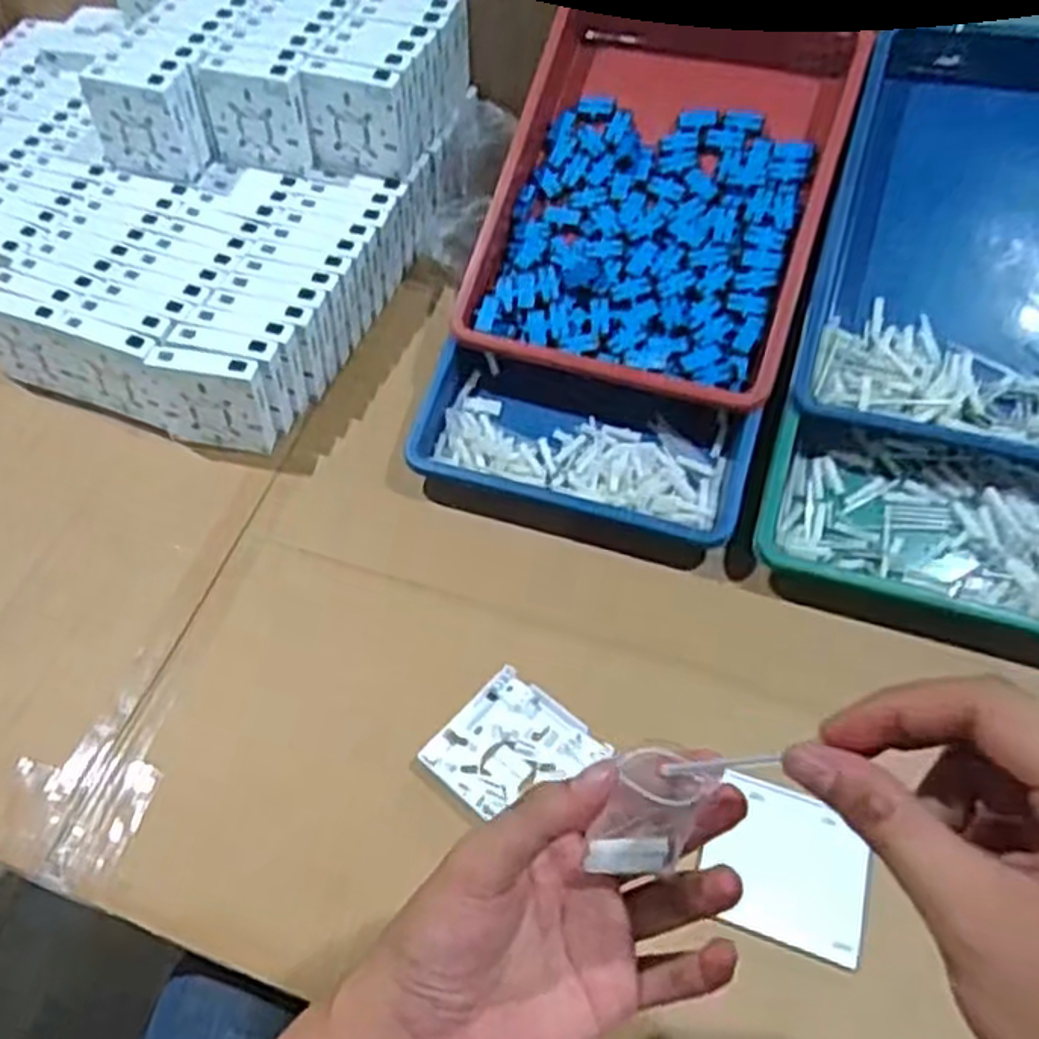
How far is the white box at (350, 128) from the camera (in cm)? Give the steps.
Endpoints: (356, 65), (356, 174)
True span ~ 9.1 cm
Span in pixels = 174 - 65 = 109 px
Focal length ~ 920 px
Depth = focal length * true span / span in pixels = 920 * 9.1 / 109 = 76.8 cm
